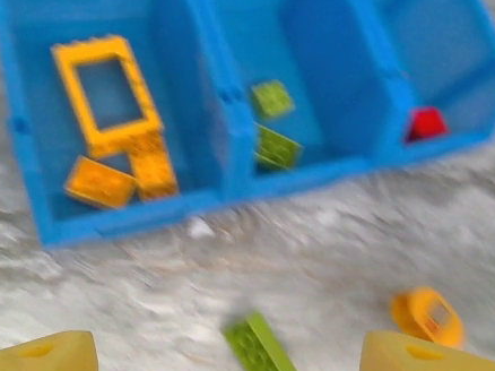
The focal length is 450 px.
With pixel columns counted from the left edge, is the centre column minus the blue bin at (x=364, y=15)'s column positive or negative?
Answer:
Negative.
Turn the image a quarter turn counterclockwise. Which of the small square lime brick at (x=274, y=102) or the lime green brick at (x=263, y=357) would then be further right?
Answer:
The lime green brick.
